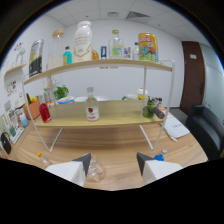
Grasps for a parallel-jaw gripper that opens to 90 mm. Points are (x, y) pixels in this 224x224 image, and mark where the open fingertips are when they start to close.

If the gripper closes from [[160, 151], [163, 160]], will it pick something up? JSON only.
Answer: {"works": false, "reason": "blocked"}

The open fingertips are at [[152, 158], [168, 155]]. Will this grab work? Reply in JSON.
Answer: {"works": true}

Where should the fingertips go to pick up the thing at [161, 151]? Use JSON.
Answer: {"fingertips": [[153, 158], [167, 154]]}

